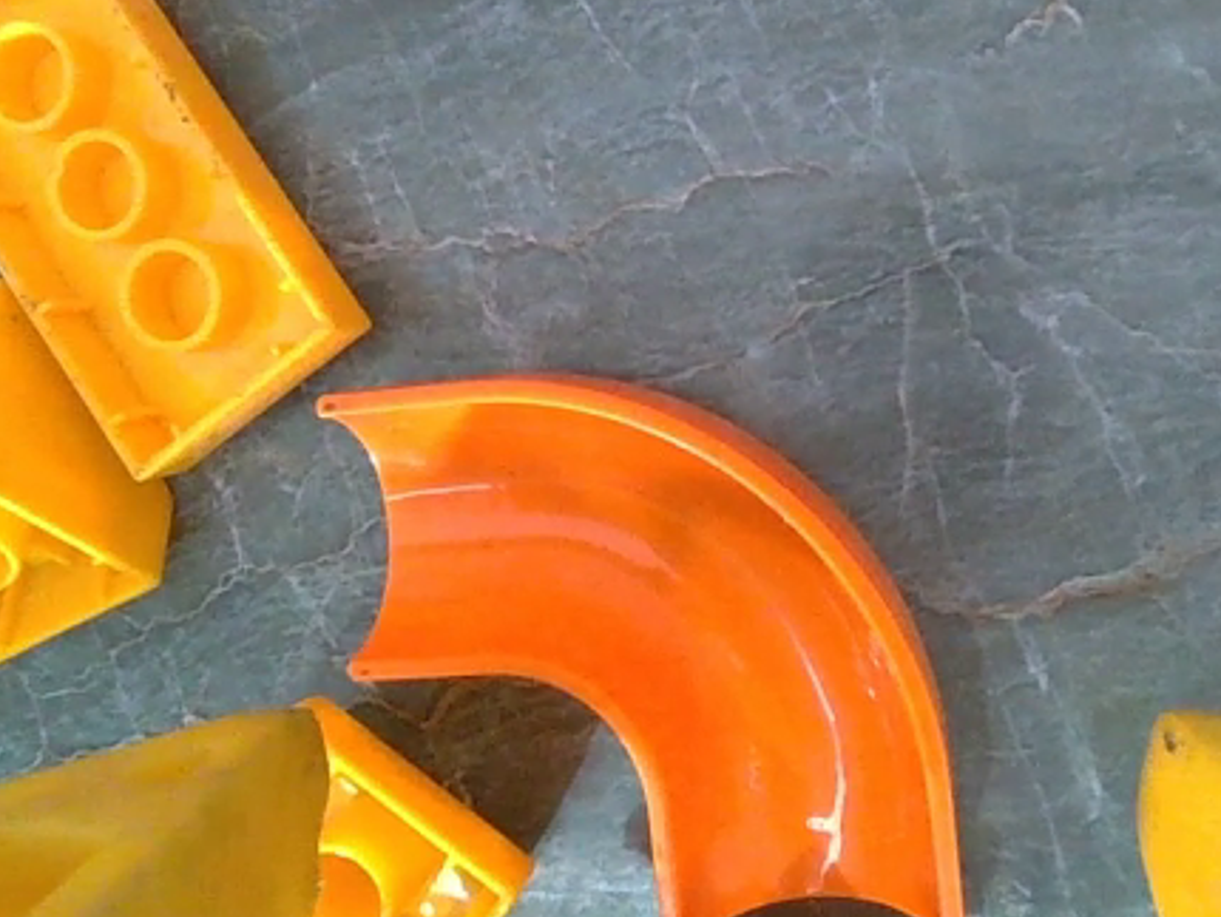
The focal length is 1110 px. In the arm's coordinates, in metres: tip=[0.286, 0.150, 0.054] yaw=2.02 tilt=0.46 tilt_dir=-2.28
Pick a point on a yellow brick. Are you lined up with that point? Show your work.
Yellow brick: pixel (396, 898)
Where the gripper would land: (790, 657)
Offset right in the image ≈ -0.041 m
Offset up in the image ≈ -0.026 m
Image right, in the arm's axes = (cos(yaw), sin(yaw)) = (cos(2.02), sin(2.02)) = (-0.434, 0.901)
Image up, in the arm's axes = (-sin(yaw), cos(yaw)) = (-0.901, -0.434)
Move = offset right × image right + offset up × image up = -0.041 × (-0.434, 0.901) + (-0.026) × (-0.901, -0.434) = (0.041, -0.026) m
New position = tip + move = (0.286, 0.150) + (0.041, -0.026) = (0.327, 0.124) m
Distance to move = √(0.041² + (-0.026)²) = 0.049 m
Lined up (within 0.02 m)? 0.049 ≥ 0.02, so no
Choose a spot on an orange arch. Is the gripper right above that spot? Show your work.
Orange arch: pixel (665, 614)
Where the gripper would land: (790, 657)
Offset right in the image ≈ -0.014 m
Offset up in the image ≈ 0.005 m
Image right, in the arm's axes = (cos(yaw), sin(yaw)) = (cos(2.02), sin(2.02)) = (-0.434, 0.901)
Image up, in the arm's axes = (-sin(yaw), cos(yaw)) = (-0.901, -0.434)
Move = offset right × image right + offset up × image up = -0.014 × (-0.434, 0.901) + 0.005 × (-0.901, -0.434) = (0.002, -0.015) m
New position = tip + move = (0.286, 0.150) + (0.002, -0.015) = (0.288, 0.135) m
Distance to move = √(0.002² + (-0.015)²) = 0.015 m
Lined up (within 0.02 m)? 0.015 < 0.02, so yes
